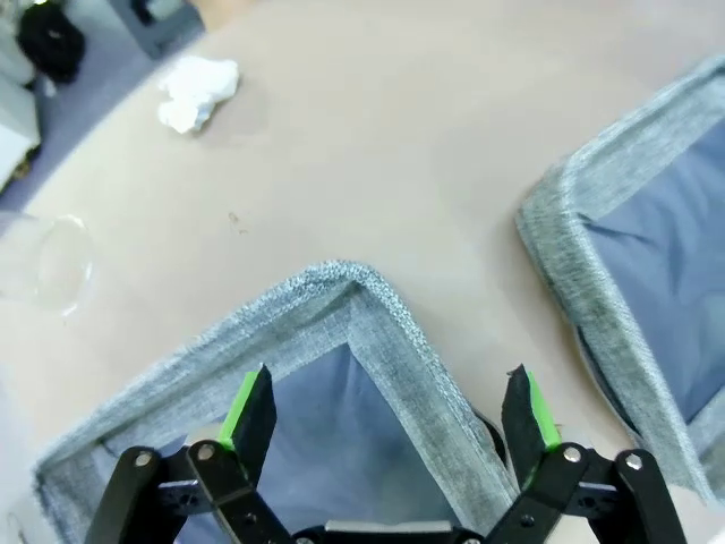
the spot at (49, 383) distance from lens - 28.8 centimetres.
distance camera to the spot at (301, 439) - 24.5 centimetres.
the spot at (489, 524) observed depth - 21.5 centimetres.
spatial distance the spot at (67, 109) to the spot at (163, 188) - 172.3 centimetres.
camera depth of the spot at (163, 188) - 28.8 centimetres.
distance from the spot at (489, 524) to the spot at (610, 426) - 9.9 centimetres.
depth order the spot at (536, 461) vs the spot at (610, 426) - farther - The spot at (610, 426).
